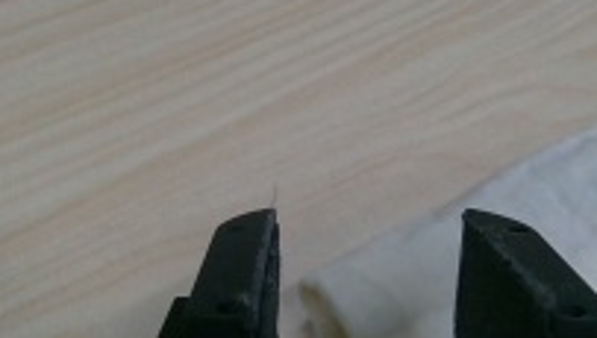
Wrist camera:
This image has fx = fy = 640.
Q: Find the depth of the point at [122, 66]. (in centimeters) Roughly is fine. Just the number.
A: 18
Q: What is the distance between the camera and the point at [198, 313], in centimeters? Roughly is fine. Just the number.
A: 7
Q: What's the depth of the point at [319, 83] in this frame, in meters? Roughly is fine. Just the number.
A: 0.17
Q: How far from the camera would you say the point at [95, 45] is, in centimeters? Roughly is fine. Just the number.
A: 18
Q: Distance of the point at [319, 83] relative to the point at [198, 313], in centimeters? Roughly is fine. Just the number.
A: 11
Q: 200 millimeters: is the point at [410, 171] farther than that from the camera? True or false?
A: false
